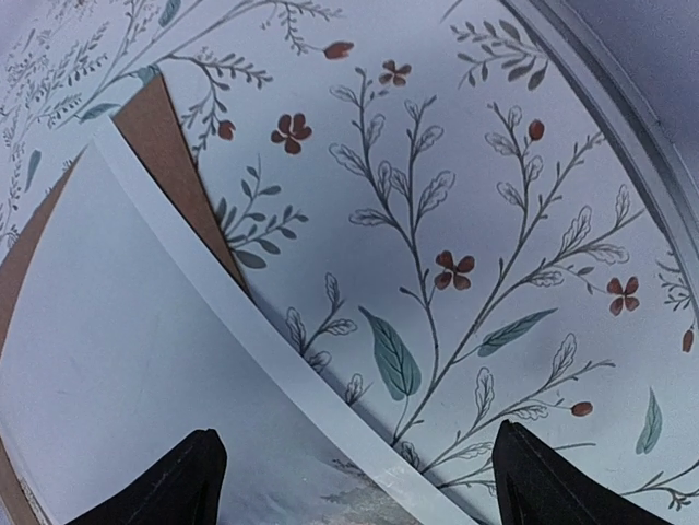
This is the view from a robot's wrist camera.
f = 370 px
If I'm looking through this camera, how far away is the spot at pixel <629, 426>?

around 10.1 cm

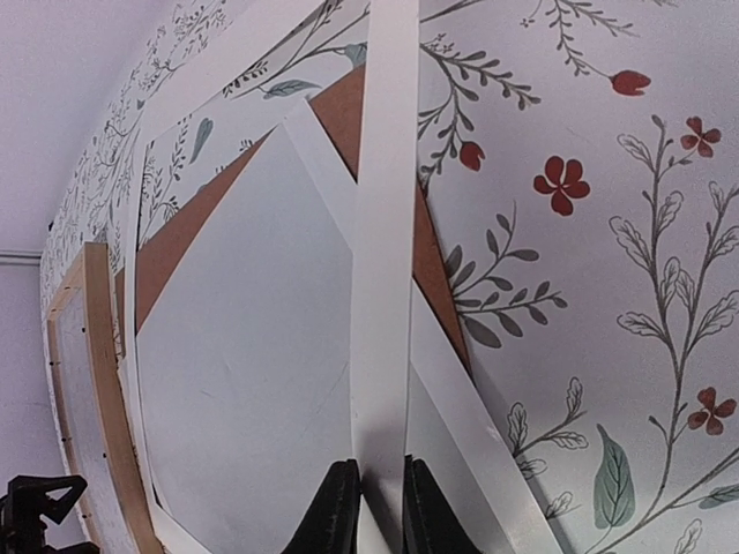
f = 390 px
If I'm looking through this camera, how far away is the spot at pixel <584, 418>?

around 9.7 cm

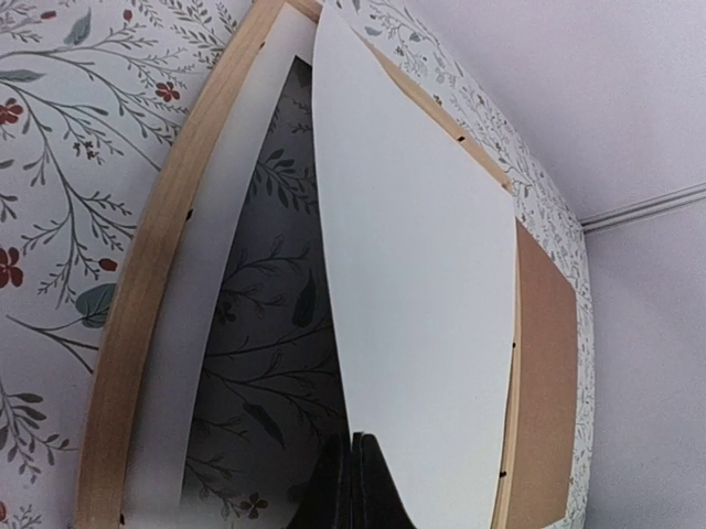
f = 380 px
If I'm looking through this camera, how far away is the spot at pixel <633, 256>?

around 69.9 cm

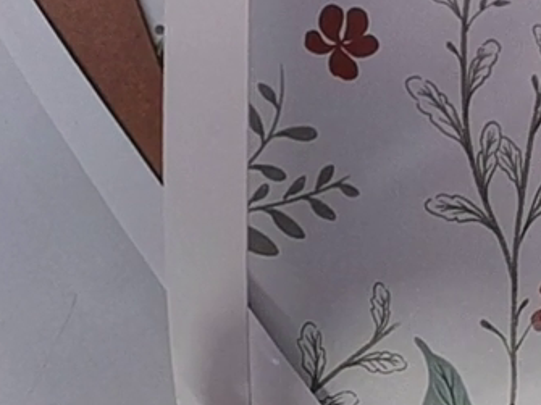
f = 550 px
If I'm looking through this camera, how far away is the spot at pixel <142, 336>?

around 14.0 cm

